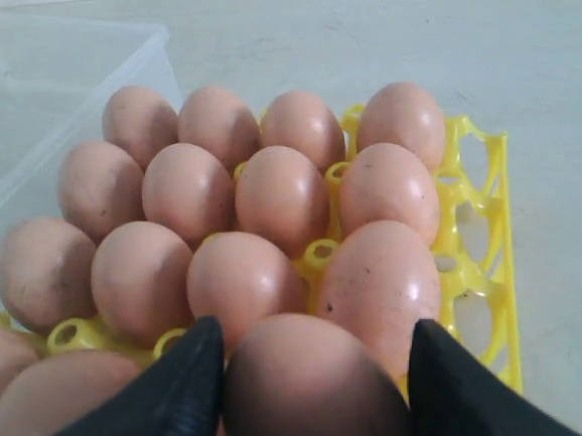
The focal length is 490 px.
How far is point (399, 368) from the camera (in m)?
0.170
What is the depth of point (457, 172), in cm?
23.9
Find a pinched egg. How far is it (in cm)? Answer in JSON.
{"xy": [313, 403], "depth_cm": 9.5}
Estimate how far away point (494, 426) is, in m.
0.074
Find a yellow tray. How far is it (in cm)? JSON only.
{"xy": [493, 201], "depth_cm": 23.8}
